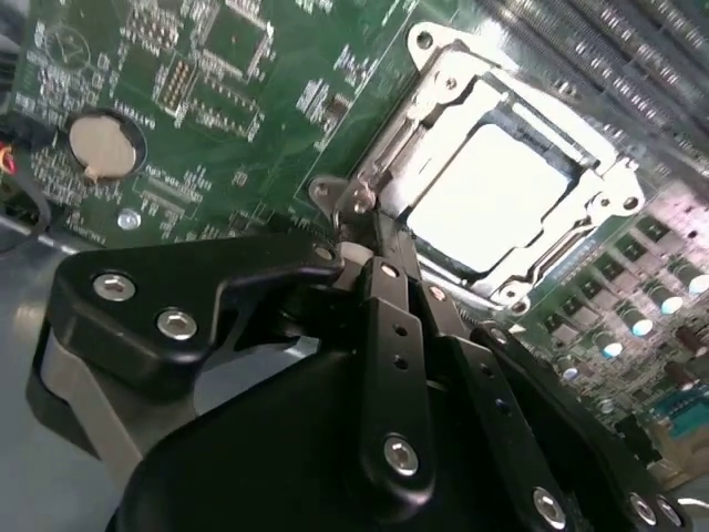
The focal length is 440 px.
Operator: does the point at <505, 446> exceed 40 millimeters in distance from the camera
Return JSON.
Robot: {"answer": true}
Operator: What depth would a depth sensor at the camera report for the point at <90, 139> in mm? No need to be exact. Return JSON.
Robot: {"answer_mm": 136}
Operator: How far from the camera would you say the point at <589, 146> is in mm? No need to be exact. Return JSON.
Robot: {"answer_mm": 146}
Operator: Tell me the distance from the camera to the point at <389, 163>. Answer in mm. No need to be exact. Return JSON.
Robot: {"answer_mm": 143}
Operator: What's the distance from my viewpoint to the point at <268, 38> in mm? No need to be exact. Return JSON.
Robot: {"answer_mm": 128}
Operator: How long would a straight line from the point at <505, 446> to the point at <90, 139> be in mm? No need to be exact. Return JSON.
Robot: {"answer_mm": 143}
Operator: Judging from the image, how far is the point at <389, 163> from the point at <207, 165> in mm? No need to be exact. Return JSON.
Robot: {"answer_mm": 61}
